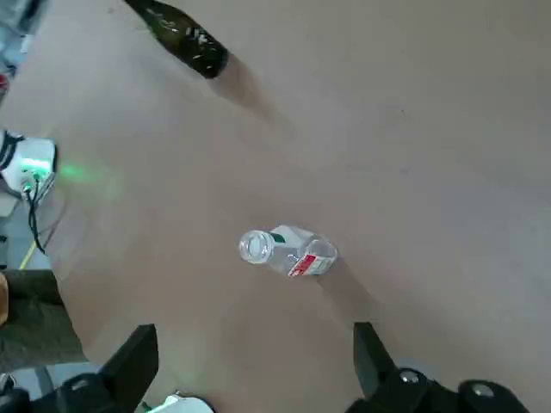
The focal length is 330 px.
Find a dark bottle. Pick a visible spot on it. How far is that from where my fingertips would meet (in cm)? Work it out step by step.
Where the fingertips would meet: pixel (258, 324), depth ≈ 15.6 cm
Dark bottle: pixel (175, 29), depth ≈ 66.9 cm
Ahead = object depth − fingertip depth = 66.9 − 15.6 = 51.3 cm
Right of the fingertips ≈ -19.6 cm
Down from the fingertips ≈ -41.5 cm
Total distance = √(ahead² + right² + down²) = √(51.3² + (-19.6)² + (-41.5)²) = 68.8 cm
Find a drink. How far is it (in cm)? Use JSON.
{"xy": [294, 251], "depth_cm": 42.4}
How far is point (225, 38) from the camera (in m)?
0.797
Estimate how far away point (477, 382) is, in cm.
9.3
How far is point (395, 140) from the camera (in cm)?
53.7
